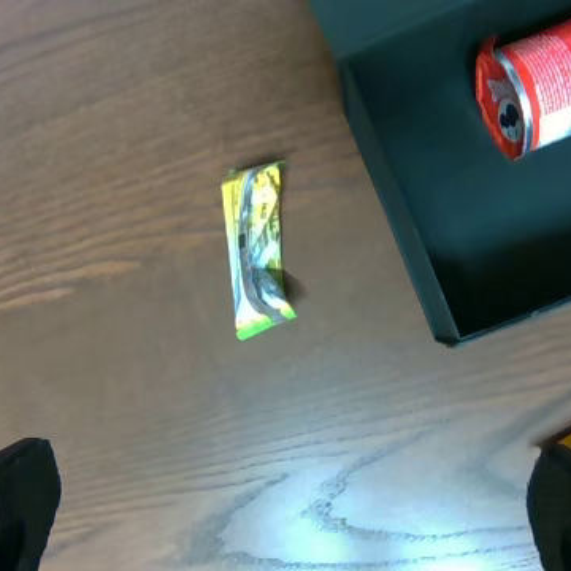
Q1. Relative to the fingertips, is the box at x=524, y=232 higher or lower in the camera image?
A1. higher

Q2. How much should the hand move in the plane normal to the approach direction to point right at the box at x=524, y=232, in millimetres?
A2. right by 161mm and down by 50mm

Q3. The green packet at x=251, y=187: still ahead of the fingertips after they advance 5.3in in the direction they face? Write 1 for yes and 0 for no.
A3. 1

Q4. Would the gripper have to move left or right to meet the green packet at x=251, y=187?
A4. left

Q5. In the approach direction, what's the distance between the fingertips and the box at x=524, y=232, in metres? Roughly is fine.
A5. 0.26m

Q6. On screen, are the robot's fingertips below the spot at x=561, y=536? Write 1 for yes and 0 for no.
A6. 0

